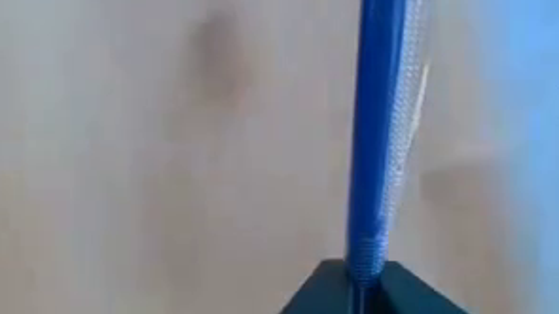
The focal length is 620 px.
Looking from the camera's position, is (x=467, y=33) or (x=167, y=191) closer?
(x=167, y=191)

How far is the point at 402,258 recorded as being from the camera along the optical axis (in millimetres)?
230

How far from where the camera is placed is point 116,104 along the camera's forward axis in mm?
216

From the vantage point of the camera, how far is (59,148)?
21.2 cm

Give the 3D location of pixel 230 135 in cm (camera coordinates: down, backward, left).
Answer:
(-0.8, -22.2, 1.7)

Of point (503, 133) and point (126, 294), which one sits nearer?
point (126, 294)

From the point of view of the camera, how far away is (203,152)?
22.0 cm

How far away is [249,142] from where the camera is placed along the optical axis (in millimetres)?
223

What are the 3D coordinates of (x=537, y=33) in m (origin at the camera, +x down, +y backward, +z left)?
(-0.049, -0.243, -0.103)

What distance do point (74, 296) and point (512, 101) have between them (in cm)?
17.7

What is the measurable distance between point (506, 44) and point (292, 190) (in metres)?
0.103

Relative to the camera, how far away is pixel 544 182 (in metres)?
0.241

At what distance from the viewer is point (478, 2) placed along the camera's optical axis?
0.240m

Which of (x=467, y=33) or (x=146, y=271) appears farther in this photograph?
(x=467, y=33)

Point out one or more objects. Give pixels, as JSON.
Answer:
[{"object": "shaft", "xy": [368, 239]}, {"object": "thin blue utensil", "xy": [391, 63]}]

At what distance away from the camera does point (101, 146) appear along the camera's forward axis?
214 mm

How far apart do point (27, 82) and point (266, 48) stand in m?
0.082

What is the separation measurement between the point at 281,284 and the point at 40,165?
0.303 feet
